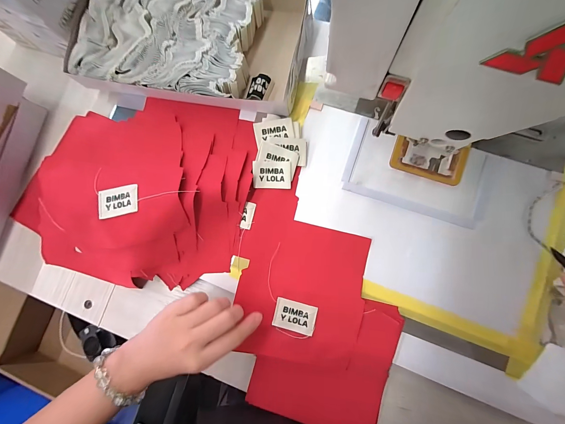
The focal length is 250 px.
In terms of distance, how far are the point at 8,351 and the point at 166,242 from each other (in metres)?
0.566

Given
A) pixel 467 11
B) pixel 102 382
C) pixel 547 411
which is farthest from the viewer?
pixel 547 411

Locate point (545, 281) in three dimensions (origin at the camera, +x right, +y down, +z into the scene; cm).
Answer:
(30.1, 7.9, 28.7)

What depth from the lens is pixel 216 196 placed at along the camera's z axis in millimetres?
307

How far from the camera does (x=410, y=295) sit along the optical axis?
0.303 metres

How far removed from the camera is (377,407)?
0.306 metres

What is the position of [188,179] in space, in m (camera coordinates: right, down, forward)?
(-0.114, -0.039, 0.305)

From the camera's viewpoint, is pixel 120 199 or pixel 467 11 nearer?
pixel 467 11

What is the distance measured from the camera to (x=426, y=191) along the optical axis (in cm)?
31.2

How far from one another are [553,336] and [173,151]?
500 millimetres

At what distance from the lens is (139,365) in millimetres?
245

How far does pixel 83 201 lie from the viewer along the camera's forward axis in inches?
11.86

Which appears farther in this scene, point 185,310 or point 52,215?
point 52,215

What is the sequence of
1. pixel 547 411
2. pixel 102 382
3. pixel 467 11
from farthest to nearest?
1. pixel 547 411
2. pixel 102 382
3. pixel 467 11

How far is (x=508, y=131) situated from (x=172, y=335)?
0.327 m

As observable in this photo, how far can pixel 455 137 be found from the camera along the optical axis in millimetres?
212

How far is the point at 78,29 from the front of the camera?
35.0 cm

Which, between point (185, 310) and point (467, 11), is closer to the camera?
point (467, 11)

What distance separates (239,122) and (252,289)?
0.727 feet

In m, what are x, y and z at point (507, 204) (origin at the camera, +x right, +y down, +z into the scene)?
(0.268, -0.009, 0.300)

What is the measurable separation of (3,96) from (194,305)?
1.321 feet

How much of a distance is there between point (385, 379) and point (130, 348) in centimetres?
29.4

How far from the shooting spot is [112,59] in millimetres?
338
